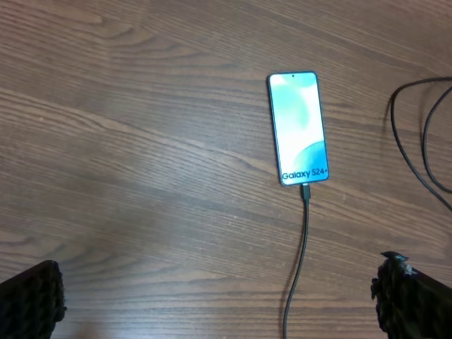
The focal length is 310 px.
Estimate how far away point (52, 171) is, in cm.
36.7
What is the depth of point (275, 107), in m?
0.424
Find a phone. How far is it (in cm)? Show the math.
Pixel: (292, 85)
Edges: (291, 73), (305, 182)
Span in the image = sqrt((305 - 291)^2 + (182 - 73)^2) = 110 px
True span: about 15.5 cm
Depth = focal length * true span / span in the image = 310 * 15.5 / 110 = 43.7 cm
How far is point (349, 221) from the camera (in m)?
0.454
